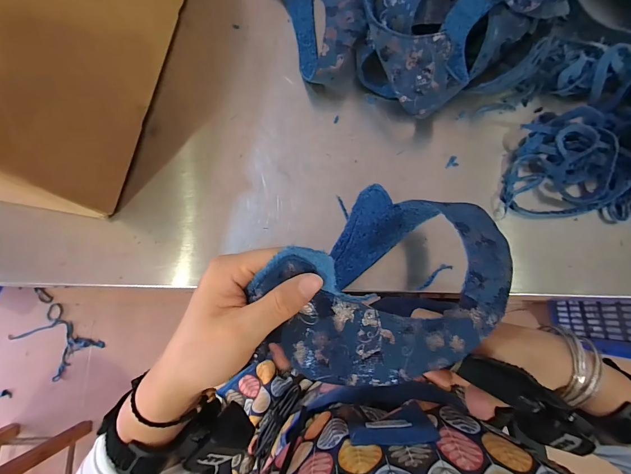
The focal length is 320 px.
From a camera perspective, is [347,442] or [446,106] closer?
[347,442]

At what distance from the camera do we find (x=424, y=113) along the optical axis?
34.7 centimetres

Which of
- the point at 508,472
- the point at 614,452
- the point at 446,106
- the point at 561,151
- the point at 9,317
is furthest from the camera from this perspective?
the point at 9,317

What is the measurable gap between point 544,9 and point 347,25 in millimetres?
206

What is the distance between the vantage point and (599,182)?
1.169 feet

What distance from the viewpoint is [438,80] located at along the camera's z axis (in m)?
0.313

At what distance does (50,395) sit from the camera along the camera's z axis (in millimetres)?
1117

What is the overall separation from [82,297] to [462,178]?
4.469 feet

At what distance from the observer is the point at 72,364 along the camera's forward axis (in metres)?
1.152

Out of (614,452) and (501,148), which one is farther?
(501,148)

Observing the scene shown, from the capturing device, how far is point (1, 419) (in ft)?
3.622

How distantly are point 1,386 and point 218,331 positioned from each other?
4.931 ft

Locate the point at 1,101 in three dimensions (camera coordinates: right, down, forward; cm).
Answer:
(-22.2, -9.5, 22.3)

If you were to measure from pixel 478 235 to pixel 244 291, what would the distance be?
186 mm

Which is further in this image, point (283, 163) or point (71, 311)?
point (71, 311)

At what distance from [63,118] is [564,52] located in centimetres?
52.7

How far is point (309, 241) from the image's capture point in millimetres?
347

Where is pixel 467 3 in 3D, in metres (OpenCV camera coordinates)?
(0.157, -0.240, 0.325)

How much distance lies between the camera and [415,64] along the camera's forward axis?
317 mm

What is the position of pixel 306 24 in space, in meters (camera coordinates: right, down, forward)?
(-0.011, -0.274, 0.408)

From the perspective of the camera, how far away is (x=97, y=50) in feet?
0.959

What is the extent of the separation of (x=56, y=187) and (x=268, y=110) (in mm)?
228

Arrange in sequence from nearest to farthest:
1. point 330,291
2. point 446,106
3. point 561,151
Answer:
1. point 330,291
2. point 561,151
3. point 446,106
